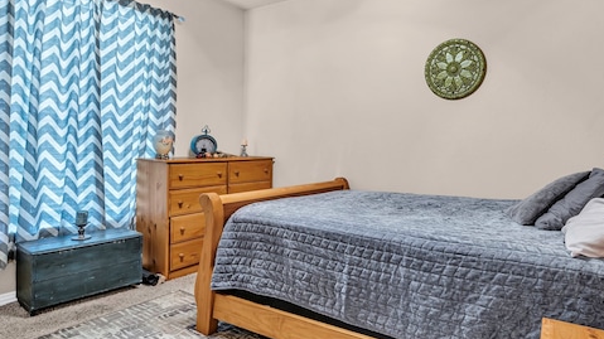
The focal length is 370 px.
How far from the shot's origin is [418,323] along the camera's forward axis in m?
1.47

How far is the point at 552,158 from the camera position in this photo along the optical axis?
2537 mm

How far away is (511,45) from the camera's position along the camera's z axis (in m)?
2.69

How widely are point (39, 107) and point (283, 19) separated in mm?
2381

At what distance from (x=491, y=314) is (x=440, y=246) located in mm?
301

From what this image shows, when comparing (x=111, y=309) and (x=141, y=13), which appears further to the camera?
(x=141, y=13)

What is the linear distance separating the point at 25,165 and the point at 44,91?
1.81 ft

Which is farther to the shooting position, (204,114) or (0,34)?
(204,114)

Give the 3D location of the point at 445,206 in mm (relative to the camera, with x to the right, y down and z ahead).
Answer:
(951, 241, 2385)

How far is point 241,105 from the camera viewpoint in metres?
4.44

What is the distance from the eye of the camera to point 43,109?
2.92 metres

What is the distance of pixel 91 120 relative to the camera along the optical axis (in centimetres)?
316

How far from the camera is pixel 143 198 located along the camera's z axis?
135 inches

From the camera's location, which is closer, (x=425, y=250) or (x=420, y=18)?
(x=425, y=250)

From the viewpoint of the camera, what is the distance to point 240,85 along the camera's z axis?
14.5ft

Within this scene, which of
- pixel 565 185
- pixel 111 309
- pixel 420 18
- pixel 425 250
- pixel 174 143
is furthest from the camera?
pixel 174 143

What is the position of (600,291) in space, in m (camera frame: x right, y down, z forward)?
(0.97, 0.40, 1.12)

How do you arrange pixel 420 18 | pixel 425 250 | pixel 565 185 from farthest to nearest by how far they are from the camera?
pixel 420 18 → pixel 565 185 → pixel 425 250

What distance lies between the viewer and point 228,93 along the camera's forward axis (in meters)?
4.29

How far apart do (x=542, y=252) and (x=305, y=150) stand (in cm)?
283

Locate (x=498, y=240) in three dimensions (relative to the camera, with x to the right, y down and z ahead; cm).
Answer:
(80, 29, 144)

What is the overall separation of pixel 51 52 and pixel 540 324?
136 inches

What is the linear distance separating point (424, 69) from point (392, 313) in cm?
225
